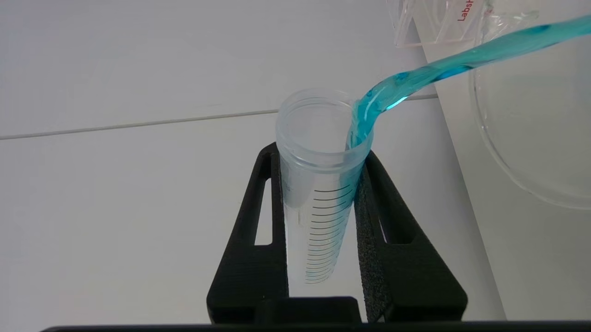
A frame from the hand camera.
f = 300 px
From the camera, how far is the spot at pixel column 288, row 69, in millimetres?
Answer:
~439 millimetres
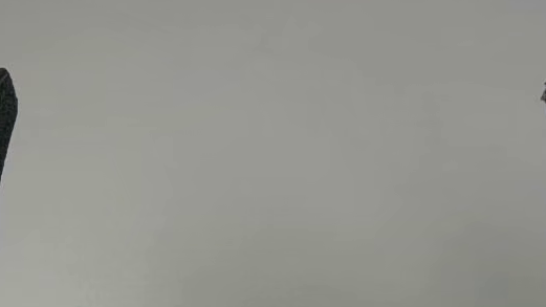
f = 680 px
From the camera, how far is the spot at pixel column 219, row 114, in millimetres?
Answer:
~320 millimetres
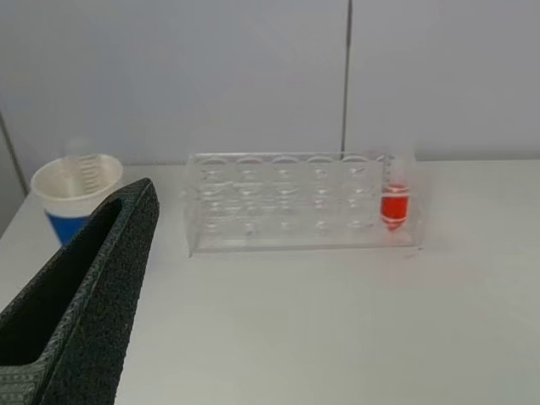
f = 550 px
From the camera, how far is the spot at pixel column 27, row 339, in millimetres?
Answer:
~85 millimetres
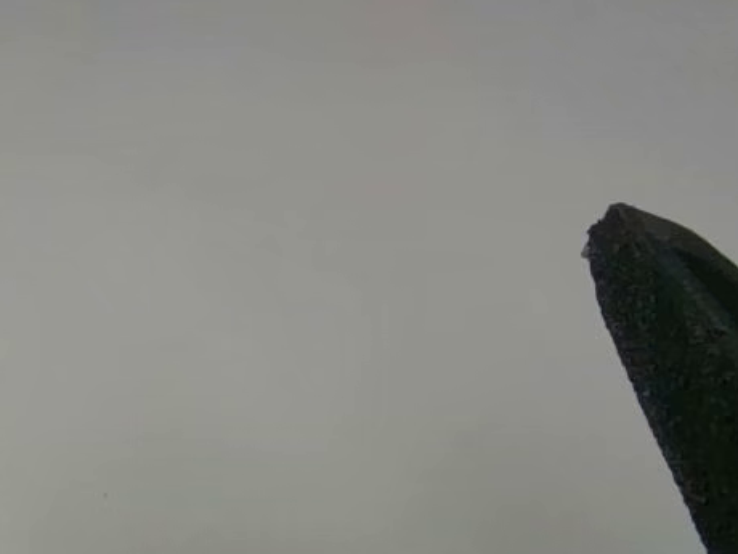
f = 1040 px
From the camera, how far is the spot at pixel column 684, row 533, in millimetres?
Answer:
~271 millimetres
